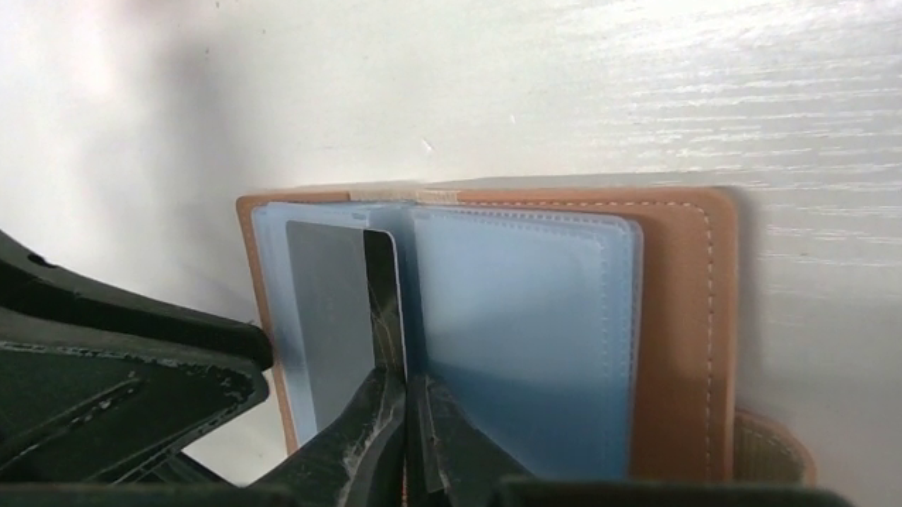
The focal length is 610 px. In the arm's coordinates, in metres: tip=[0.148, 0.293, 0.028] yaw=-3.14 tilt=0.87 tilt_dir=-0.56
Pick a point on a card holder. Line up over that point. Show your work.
Card holder: at (679, 326)
Where the gripper would land: (456, 358)
Error right in the picture ≈ 0.057 m
Error up in the picture ≈ 0.033 m
Picture right, in the arm's axes = (cos(yaw), sin(yaw)) = (cos(-3.14), sin(-3.14)) = (-1.000, -0.002)
Picture up, in the arm's axes = (-sin(yaw), cos(yaw)) = (0.002, -1.000)
Move = error right × picture right + error up × picture up = 0.057 × (-1.000, -0.002) + 0.033 × (0.002, -1.000) = (-0.057, -0.033) m
Target = tip + move = (0.148, 0.293) + (-0.057, -0.033) = (0.091, 0.260) m
Distance to move = √((-0.057)² + (-0.033)²) = 0.066 m
Lined up before moving (within 0.02 m)? 0.066 ≥ 0.02, so no
